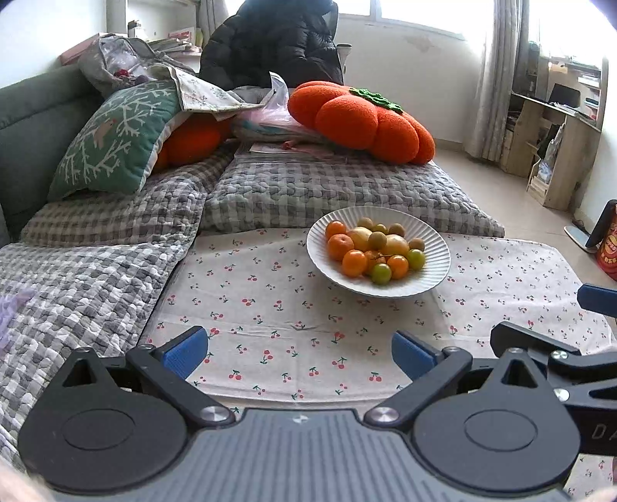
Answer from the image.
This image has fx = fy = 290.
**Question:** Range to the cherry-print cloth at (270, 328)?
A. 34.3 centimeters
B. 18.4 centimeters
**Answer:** A

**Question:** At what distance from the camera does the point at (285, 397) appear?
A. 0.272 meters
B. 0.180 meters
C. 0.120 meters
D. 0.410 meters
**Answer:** A

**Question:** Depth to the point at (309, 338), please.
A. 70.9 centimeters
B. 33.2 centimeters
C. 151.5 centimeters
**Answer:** B

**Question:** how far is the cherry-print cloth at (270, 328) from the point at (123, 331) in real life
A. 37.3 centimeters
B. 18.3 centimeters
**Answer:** B

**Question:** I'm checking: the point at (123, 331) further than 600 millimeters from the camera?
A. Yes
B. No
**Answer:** B

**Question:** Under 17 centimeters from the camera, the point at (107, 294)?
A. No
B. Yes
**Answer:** A

